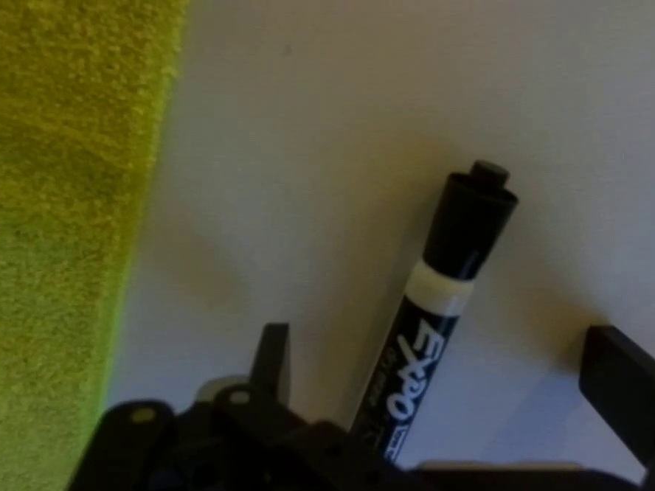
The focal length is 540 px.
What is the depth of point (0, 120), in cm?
14.9
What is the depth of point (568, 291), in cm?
15.6
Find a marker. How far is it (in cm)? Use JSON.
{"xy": [477, 201], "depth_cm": 13.2}
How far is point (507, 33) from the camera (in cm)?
12.9
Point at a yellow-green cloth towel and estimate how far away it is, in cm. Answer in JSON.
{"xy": [15, 87], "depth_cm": 14.5}
